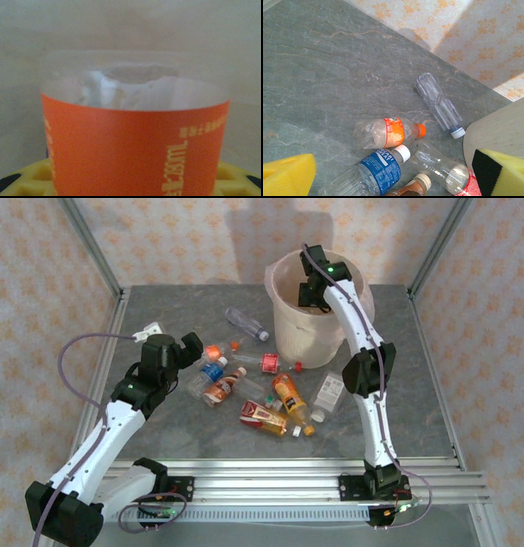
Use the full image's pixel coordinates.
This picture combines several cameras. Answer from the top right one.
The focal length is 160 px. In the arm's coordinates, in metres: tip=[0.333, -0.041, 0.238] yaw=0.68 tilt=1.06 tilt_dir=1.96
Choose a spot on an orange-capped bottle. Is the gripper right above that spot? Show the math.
Orange-capped bottle: at (389, 132)
Going straight down, the gripper lands at: (337, 180)
Gap right in the image ≈ 0.076 m
Gap up in the image ≈ 0.078 m
Image right, in the arm's axes = (cos(yaw), sin(yaw)) = (cos(0.68), sin(0.68)) = (0.778, 0.629)
Image up, in the arm's axes = (-sin(yaw), cos(yaw)) = (-0.629, 0.778)
Move = gap right * image right + gap up * image up = 0.076 * (0.778, 0.629) + 0.078 * (-0.629, 0.778) = (0.010, 0.108) m
Goal = tip + move = (0.333, -0.041) + (0.010, 0.108) = (0.343, 0.067) m
Distance to move = sqrt(0.010^2 + 0.108^2) = 0.108 m
Lined up (within 0.02 m)? 0.108 >= 0.02, so no
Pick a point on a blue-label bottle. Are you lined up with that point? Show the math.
Blue-label bottle: at (377, 169)
Going straight down, the gripper lands at: (337, 180)
Gap right in the image ≈ 0.053 m
Gap up in the image ≈ 0.015 m
Image right, in the arm's axes = (cos(yaw), sin(yaw)) = (cos(0.68), sin(0.68)) = (0.778, 0.629)
Image up, in the arm's axes = (-sin(yaw), cos(yaw)) = (-0.629, 0.778)
Move = gap right * image right + gap up * image up = 0.053 * (0.778, 0.629) + 0.015 * (-0.629, 0.778) = (0.032, 0.045) m
Goal = tip + move = (0.333, -0.041) + (0.032, 0.045) = (0.365, 0.004) m
Distance to move = sqrt(0.032^2 + 0.045^2) = 0.055 m
Lined up (within 0.02 m)? 0.055 >= 0.02, so no
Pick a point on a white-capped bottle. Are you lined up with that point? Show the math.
White-capped bottle: at (438, 102)
Going straight down, the gripper lands at: (337, 180)
Gap right in the image ≈ 0.214 m
Gap up in the image ≈ 0.181 m
Image right, in the arm's axes = (cos(yaw), sin(yaw)) = (cos(0.68), sin(0.68)) = (0.778, 0.629)
Image up, in the arm's axes = (-sin(yaw), cos(yaw)) = (-0.629, 0.778)
Move = gap right * image right + gap up * image up = 0.214 * (0.778, 0.629) + 0.181 * (-0.629, 0.778) = (0.053, 0.275) m
Goal = tip + move = (0.333, -0.041) + (0.053, 0.275) = (0.386, 0.234) m
Distance to move = sqrt(0.053^2 + 0.275^2) = 0.280 m
Lined up (within 0.02 m)? 0.280 >= 0.02, so no
